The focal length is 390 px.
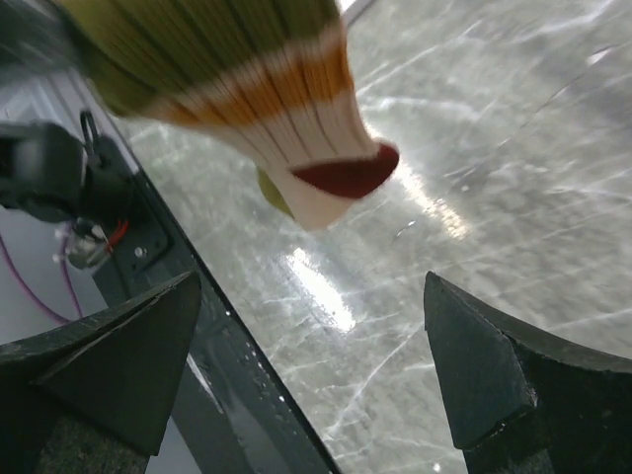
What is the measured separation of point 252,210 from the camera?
428 mm

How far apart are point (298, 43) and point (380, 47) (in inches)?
14.13

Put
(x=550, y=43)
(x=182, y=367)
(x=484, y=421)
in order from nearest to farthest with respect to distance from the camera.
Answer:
1. (x=484, y=421)
2. (x=182, y=367)
3. (x=550, y=43)

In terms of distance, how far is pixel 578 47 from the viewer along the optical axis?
13.73 inches

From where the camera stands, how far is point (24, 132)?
1.167 ft

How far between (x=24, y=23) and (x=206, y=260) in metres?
0.365

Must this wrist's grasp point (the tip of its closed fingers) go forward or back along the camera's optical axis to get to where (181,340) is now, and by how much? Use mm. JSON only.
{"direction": "back", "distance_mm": 19}

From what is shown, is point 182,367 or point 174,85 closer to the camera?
point 174,85

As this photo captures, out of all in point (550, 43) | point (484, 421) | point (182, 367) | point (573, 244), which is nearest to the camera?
point (484, 421)

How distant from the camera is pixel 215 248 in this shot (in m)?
0.435

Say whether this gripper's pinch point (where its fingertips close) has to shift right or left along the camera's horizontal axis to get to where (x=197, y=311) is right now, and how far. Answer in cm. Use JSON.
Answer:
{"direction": "left", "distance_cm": 4.3}

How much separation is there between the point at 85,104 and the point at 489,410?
24.83 inches

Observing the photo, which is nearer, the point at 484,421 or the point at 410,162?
the point at 484,421

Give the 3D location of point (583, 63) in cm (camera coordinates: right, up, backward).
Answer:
(23.4, 15.4, -34.5)

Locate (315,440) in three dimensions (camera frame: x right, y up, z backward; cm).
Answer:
(-0.7, -19.3, -36.2)

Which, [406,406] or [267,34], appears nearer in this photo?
[267,34]

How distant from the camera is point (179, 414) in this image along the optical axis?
1.334 ft

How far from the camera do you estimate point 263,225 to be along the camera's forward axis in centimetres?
42.0

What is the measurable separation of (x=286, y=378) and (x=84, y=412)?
32.0 cm

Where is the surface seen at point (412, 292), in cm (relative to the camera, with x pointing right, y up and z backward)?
(8.2, -5.3, -35.8)

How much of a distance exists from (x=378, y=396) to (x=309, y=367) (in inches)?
2.78

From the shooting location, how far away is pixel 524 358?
7.3 cm

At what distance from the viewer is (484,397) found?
91mm

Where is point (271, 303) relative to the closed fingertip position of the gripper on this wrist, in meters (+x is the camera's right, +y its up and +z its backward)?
(-0.048, -0.052, -0.252)

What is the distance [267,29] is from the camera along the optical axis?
9.0 cm

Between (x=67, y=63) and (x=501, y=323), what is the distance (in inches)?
4.70

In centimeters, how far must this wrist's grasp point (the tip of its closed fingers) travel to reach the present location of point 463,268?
23.7
